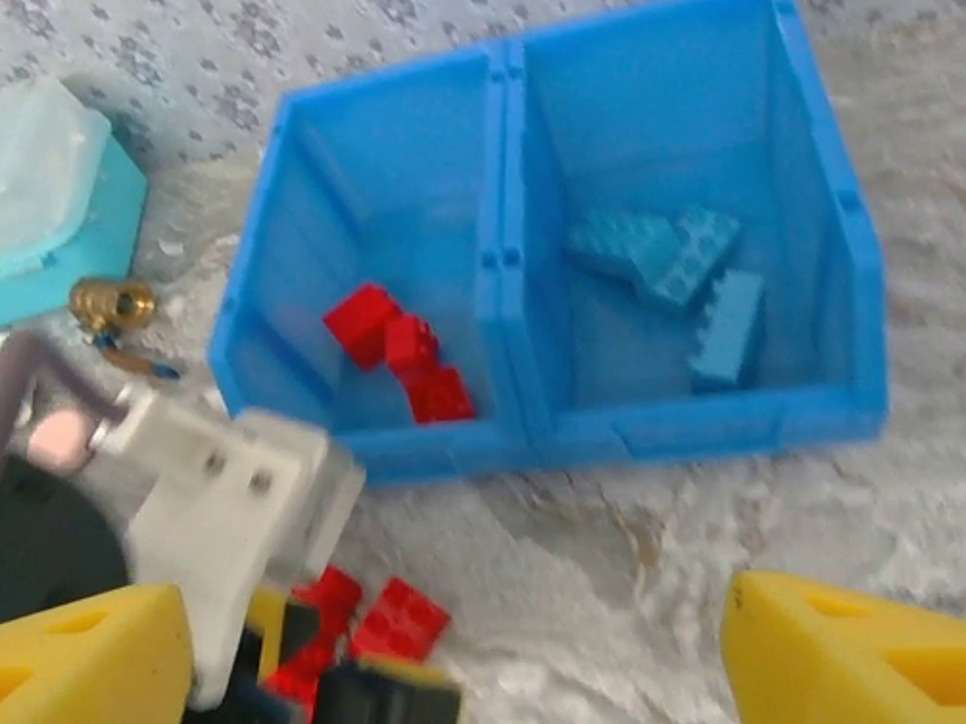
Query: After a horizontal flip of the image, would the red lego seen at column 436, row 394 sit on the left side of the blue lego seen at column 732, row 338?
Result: No.
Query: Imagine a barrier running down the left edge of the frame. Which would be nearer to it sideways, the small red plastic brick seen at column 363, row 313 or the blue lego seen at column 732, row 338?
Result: The small red plastic brick.
